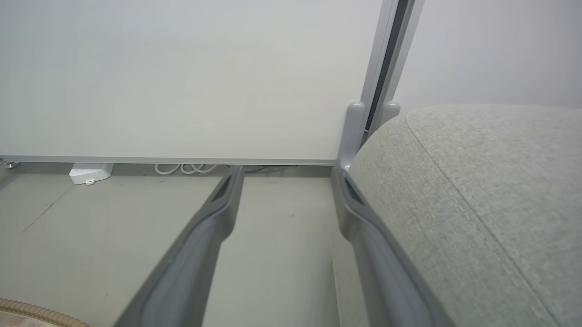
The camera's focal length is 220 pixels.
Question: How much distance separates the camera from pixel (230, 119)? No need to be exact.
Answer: In this image, the depth of pixel (230, 119) is roughly 20 inches.

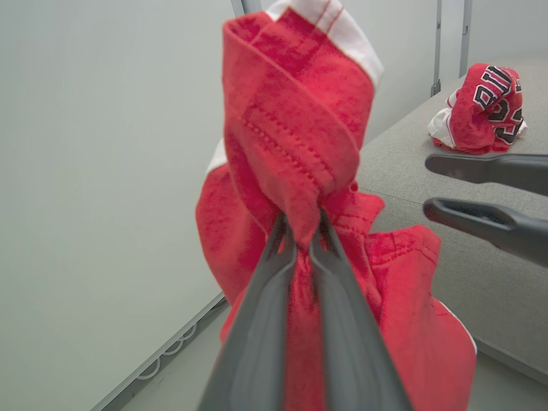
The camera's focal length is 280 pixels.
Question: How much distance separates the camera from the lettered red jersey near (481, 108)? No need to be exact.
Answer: In this image, the depth of the lettered red jersey near (481, 108) is roughly 14 inches.

